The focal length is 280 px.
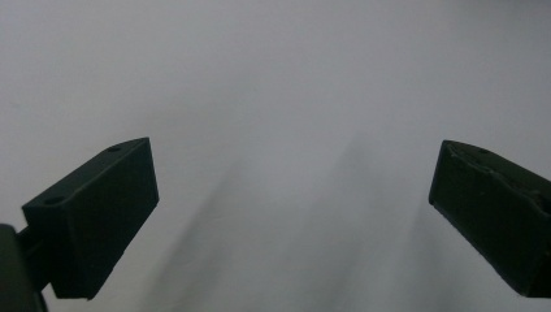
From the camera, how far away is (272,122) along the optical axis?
0.481 feet

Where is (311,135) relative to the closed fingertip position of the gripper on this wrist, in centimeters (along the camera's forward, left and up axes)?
(3.2, -0.8, 1.2)

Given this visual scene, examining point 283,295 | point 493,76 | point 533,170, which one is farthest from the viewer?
point 493,76

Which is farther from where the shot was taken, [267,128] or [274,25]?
[274,25]

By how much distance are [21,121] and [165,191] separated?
9.0 centimetres

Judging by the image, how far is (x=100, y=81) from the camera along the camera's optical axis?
158 millimetres

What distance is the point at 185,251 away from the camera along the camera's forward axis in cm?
11.8

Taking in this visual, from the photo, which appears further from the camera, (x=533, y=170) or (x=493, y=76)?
(x=493, y=76)

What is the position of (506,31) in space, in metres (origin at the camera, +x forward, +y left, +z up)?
(0.176, -0.145, 0.078)

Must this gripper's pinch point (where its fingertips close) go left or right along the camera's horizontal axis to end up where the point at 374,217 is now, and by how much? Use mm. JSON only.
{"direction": "right", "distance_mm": 34}

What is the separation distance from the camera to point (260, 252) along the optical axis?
4.64 inches

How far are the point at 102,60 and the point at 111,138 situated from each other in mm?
56

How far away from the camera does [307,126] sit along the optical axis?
0.145m

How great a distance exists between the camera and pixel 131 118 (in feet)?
0.482

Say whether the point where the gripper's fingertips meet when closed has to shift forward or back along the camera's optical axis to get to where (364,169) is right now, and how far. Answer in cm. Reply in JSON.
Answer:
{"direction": "forward", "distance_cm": 2.4}

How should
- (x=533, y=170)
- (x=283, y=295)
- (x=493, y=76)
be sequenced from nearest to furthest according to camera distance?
(x=283, y=295) < (x=533, y=170) < (x=493, y=76)

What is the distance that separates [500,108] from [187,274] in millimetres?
178

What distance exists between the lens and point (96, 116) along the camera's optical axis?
147 millimetres

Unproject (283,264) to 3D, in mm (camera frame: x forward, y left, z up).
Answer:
(116, -3, -44)

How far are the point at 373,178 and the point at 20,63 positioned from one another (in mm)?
208

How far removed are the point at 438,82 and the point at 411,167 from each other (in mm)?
58

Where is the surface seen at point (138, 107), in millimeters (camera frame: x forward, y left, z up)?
(150, 73, 26)

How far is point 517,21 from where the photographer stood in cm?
18.1

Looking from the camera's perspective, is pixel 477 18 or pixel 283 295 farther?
pixel 477 18

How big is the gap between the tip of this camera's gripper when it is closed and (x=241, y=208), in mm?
36

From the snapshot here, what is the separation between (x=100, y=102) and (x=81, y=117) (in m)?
0.013

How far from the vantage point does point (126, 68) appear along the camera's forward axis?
6.37 inches
